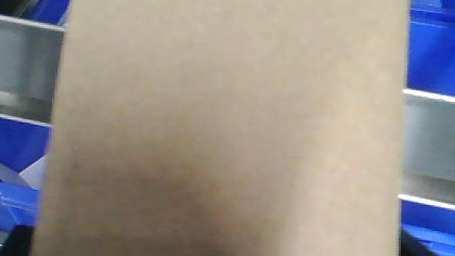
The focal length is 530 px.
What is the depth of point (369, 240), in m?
0.081
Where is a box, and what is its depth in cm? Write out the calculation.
Position in the image: (223, 119)
Endpoints: (52, 123), (402, 138)
Size in pixels = √((402 − 52)² + (138 − 123)²) = 350 px
Real size ≈ 5.4 cm
Depth = focal length × real size / size in pixels = 530 × 5.4 / 350 = 8.2 cm
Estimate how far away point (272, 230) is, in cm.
8.0
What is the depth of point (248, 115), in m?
0.082
